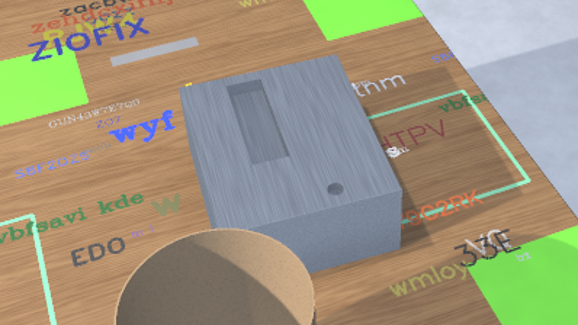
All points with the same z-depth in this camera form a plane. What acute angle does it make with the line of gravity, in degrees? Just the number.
46

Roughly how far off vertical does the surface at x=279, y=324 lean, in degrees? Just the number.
6

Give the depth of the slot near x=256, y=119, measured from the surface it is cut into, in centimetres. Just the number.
1

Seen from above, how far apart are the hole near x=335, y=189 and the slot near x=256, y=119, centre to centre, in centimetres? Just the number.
9

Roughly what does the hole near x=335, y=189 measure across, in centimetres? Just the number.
1

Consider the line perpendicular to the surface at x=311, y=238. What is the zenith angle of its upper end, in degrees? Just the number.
90

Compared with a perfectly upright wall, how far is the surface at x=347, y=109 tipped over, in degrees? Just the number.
90

